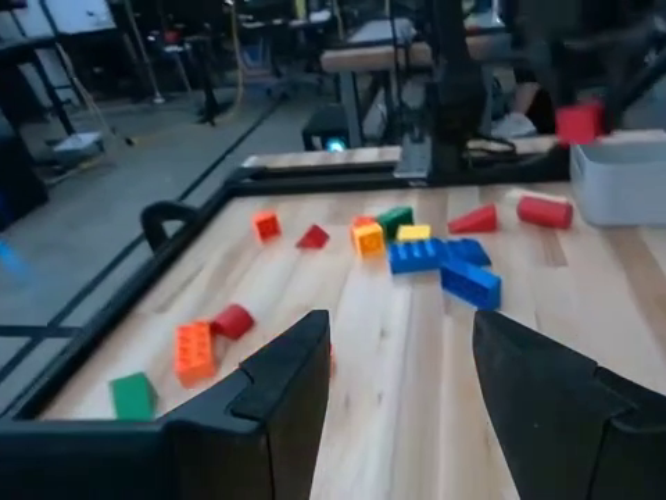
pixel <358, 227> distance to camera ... 56 centimetres
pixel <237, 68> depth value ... 516 centimetres
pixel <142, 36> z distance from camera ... 489 centimetres
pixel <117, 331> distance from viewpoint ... 51 centimetres
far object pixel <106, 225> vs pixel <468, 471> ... pixel <106, 225>
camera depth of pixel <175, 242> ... 64 centimetres
